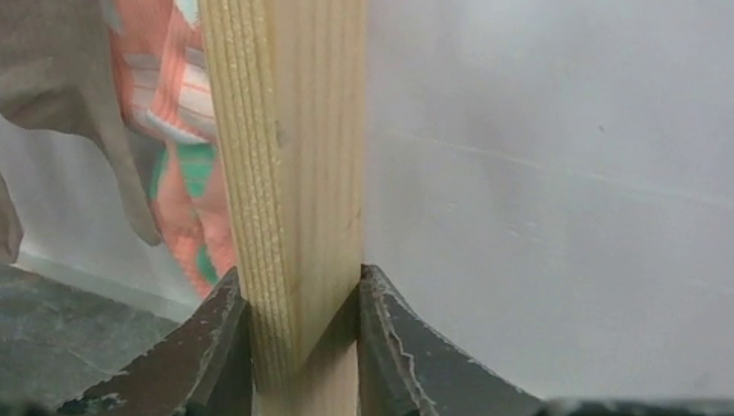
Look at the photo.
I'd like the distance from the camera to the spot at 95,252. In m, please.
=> About 0.623 meters.
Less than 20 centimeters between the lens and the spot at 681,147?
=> No.
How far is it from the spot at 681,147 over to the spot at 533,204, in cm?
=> About 9.4 centimeters.
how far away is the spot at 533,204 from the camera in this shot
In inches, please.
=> About 17.5 inches.
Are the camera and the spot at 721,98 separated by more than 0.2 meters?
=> Yes.
